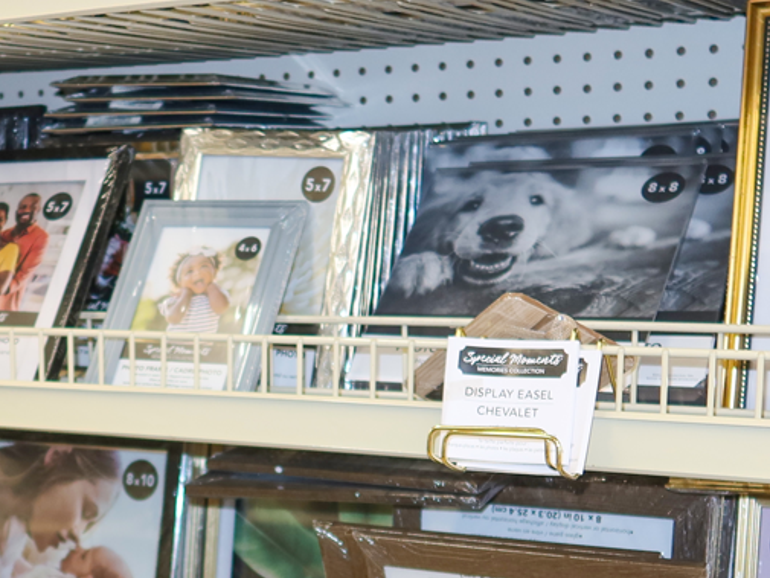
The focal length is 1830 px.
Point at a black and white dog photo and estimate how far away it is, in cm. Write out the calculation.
Pixel: (546, 238)
Opposite edges: (395, 260), (688, 215)
Apparent span = sqrt((688 - 395)**2 + (260 - 215)**2) = 296 px
Physical span ~ 22.6 cm
Distance = focal length * physical span / apparent span = 1830 * 22.6 / 296 = 139.7 cm
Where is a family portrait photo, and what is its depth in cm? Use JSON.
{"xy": [70, 549], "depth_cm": 160.8}
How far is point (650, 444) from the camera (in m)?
1.162
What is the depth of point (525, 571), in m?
1.311
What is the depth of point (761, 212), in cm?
126.9
